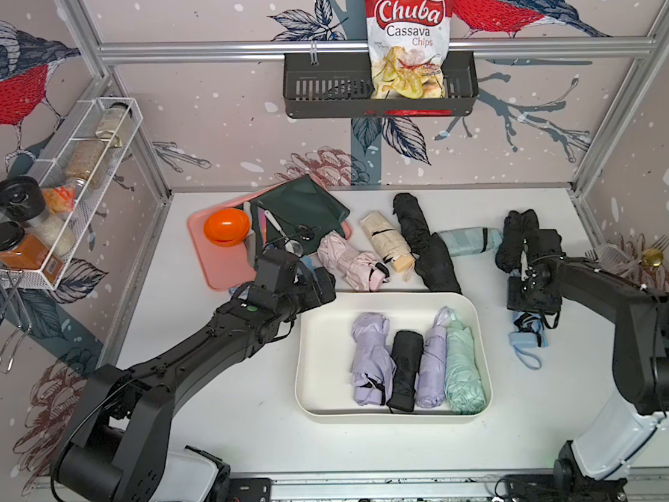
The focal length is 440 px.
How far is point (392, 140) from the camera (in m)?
1.188
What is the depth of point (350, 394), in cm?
86.1
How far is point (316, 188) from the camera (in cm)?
122.8
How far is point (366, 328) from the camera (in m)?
0.899
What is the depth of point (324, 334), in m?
0.942
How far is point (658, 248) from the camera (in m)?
0.906
